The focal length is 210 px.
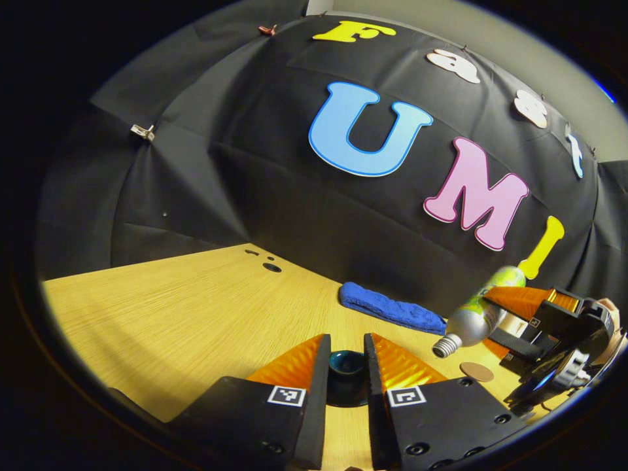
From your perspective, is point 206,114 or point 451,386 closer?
point 451,386

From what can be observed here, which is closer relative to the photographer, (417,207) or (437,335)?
(437,335)

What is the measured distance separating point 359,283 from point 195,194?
25.58 inches

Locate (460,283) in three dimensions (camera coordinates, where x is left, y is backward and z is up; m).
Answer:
(-0.496, -0.587, -0.191)

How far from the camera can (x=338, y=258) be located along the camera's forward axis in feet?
2.198

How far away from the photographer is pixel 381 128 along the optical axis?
1.808 feet

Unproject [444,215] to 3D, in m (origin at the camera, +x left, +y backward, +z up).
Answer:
(-0.394, -0.556, 0.073)

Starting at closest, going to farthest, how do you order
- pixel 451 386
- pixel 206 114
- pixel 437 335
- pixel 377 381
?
pixel 451 386 → pixel 377 381 → pixel 437 335 → pixel 206 114

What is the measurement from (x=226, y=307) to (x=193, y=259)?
0.194 metres

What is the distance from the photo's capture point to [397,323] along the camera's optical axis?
0.463 meters

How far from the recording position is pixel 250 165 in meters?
0.634

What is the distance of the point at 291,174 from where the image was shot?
0.631 metres

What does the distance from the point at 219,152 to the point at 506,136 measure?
41.44 inches

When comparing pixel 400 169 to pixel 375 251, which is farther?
pixel 375 251

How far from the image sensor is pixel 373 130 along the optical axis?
55.6 centimetres

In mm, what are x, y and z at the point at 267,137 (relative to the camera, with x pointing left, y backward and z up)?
(163, -600, 352)

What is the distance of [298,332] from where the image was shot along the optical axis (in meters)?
0.303

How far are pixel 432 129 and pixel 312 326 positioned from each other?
712 millimetres

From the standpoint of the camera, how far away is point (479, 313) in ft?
0.582

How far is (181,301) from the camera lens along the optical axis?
0.249 metres

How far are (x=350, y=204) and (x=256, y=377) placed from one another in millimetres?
587

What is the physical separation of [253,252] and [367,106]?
25.69 inches

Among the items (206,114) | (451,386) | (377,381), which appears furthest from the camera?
(206,114)
